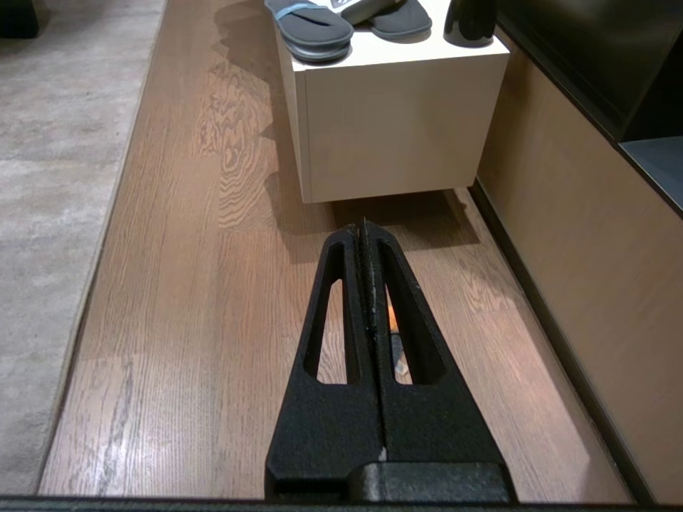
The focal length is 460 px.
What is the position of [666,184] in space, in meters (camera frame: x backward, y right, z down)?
(-0.582, 0.403, -0.089)

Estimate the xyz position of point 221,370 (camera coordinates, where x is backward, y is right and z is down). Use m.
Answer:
(-0.817, -0.220, 0.205)

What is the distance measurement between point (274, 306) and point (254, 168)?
1.516 feet

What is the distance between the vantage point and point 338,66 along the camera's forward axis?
75.6cm

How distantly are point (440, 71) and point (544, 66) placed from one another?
0.562ft

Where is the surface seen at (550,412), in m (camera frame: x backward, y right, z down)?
(-0.778, 0.348, 0.261)

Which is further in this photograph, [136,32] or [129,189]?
[136,32]

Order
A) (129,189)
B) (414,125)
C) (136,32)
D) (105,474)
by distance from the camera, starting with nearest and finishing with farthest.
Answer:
(105,474) < (414,125) < (129,189) < (136,32)

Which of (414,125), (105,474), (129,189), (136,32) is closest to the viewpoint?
(105,474)

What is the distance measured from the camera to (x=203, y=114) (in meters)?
1.383

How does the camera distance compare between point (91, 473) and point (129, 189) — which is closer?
point (91, 473)

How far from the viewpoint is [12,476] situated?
0.671m

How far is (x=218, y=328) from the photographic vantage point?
0.878m

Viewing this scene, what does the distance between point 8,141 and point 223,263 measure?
2.738 feet

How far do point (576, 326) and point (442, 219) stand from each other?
406 mm

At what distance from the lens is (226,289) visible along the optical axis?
94.0 centimetres

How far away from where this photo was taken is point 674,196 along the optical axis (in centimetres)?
56.6

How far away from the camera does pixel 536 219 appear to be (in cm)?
87.4

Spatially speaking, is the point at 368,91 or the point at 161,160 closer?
the point at 368,91

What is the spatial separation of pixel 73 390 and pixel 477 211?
93.4cm

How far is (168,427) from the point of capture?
2.446 feet

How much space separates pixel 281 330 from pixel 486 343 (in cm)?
38.9

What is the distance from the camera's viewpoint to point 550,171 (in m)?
0.810
